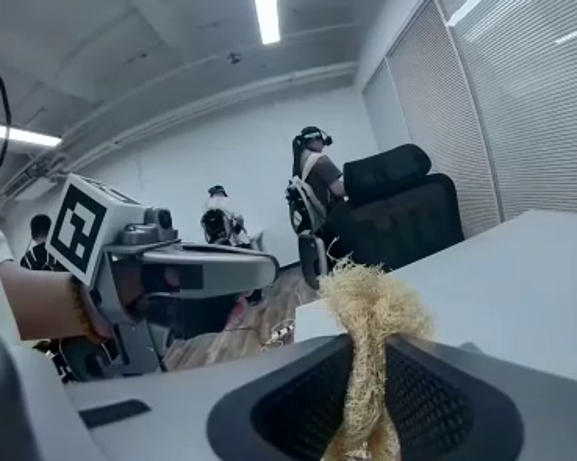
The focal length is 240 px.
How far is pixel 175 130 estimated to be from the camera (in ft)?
10.510

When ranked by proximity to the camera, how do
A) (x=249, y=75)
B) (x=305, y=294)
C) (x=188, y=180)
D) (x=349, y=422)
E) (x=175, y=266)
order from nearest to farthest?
(x=349, y=422), (x=175, y=266), (x=305, y=294), (x=249, y=75), (x=188, y=180)

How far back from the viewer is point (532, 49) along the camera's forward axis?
0.529 metres

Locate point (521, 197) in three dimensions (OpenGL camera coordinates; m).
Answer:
(1.303, 0.192, -0.910)

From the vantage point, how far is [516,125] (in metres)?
0.794

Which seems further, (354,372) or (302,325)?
(302,325)

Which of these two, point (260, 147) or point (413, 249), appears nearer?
point (413, 249)

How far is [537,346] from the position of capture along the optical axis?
185 mm

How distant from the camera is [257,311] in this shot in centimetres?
241.5

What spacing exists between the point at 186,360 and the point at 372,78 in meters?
3.311

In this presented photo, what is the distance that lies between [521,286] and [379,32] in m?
2.547

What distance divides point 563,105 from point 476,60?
2.046 feet

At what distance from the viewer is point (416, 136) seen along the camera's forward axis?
182.1cm

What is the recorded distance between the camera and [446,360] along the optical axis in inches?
2.54

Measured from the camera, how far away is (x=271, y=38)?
6.453 feet

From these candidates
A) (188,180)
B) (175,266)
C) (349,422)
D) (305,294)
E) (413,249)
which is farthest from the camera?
(188,180)

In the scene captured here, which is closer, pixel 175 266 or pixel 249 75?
pixel 175 266

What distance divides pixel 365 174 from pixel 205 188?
2.865 metres

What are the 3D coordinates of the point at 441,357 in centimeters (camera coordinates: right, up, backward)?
(5.2, -4.8, -6.7)

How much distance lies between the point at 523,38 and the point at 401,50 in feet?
3.960

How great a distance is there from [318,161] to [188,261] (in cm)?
135.6

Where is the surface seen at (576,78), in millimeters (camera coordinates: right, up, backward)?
(1102, 659, -382)

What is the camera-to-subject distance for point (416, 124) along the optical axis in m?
1.759
